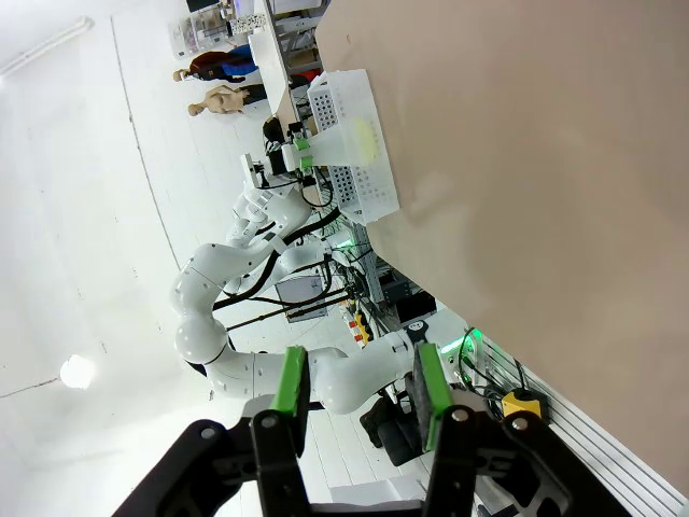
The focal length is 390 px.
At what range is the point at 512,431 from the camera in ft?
0.307

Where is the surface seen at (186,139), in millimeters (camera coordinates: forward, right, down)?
(4294, -1943, -1535)

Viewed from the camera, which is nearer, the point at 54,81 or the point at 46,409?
the point at 54,81

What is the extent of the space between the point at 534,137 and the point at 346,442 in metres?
3.484

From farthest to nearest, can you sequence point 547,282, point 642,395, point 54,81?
point 54,81 > point 547,282 > point 642,395

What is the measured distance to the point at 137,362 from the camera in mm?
4491

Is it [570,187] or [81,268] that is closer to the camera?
[570,187]

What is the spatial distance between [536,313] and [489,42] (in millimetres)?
288

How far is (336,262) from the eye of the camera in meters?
2.280

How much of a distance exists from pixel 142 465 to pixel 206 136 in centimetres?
387.4

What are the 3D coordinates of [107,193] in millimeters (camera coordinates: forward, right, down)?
(4022, -2883, -874)

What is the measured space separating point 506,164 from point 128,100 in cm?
489.8

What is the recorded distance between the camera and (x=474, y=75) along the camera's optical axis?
359 millimetres

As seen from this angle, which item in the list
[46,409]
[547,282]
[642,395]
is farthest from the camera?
[46,409]

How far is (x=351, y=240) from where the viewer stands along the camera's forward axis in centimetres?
200.8

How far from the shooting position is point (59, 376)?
13.355ft

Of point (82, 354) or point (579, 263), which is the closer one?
point (579, 263)

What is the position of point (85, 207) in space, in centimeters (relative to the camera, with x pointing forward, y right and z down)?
(393.6, -315.5, -70.9)

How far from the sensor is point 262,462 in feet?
0.286

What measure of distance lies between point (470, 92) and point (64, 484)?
487.2 centimetres

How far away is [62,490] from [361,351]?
4.289 m

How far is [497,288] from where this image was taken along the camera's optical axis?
0.464 meters

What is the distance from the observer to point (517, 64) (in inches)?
11.40
